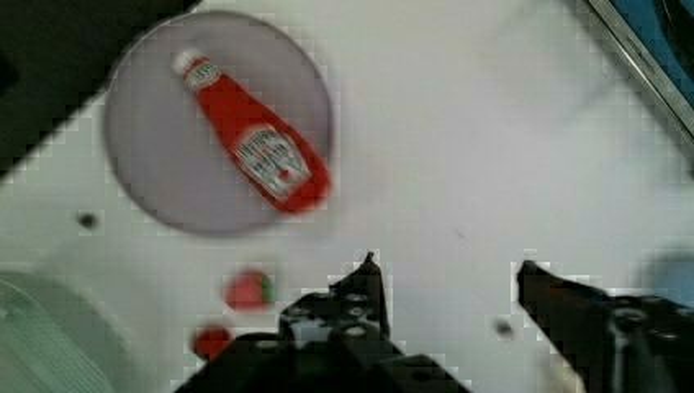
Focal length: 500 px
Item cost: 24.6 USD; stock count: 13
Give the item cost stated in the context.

24.6 USD

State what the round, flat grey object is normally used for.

Serving or holding food

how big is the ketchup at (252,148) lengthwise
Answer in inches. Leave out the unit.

8.4

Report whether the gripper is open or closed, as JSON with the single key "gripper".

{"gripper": "open"}

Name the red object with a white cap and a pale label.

A ketchup bottle

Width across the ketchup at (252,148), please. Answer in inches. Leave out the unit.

2.4

